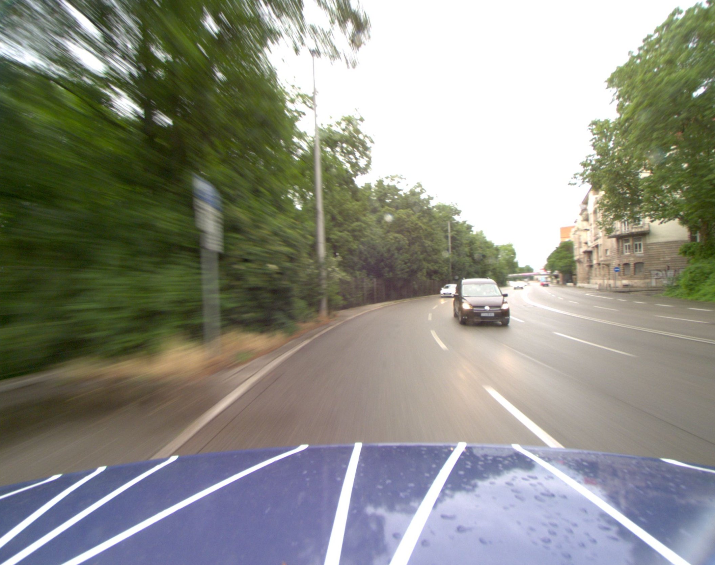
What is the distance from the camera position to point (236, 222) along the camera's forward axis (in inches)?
297

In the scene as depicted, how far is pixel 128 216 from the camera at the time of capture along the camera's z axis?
6.35m

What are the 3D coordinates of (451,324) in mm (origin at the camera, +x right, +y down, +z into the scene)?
(3870, 1738, 12536)

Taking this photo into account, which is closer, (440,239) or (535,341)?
(535,341)

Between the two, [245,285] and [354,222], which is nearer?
[245,285]

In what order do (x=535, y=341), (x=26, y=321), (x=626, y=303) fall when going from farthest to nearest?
(x=626, y=303) → (x=535, y=341) → (x=26, y=321)

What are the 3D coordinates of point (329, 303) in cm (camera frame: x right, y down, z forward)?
(-130, 98, 1432)

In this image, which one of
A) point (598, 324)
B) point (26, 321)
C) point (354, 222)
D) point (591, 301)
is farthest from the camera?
point (354, 222)

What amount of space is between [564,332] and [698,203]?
21.8 meters

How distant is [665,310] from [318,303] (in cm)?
1887

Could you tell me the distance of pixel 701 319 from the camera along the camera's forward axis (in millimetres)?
12739

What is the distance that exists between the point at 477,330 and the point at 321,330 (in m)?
5.78

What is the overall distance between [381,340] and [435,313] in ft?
27.6

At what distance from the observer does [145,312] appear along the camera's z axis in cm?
600

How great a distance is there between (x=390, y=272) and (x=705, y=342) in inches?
758

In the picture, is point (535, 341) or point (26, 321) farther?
point (535, 341)

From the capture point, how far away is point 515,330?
35.4 ft

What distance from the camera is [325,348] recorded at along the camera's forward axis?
8.34 meters

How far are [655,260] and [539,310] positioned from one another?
125 feet

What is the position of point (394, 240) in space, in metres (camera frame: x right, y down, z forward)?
(3.78, -4.28, 31.46)

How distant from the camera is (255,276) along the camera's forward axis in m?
7.02

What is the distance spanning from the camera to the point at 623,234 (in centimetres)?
4288

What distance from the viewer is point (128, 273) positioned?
6857 mm
